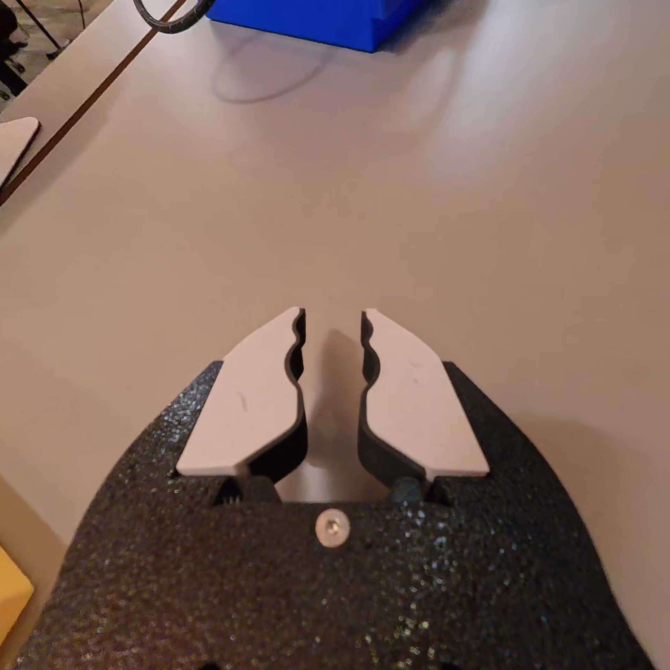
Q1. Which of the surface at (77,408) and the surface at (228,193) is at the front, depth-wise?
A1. The surface at (77,408)

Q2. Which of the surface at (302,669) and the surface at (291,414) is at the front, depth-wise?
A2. The surface at (302,669)

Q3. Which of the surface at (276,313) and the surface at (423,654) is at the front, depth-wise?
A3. The surface at (423,654)

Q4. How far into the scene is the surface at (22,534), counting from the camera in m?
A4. About 0.16 m

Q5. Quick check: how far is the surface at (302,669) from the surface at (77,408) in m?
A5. About 0.23 m

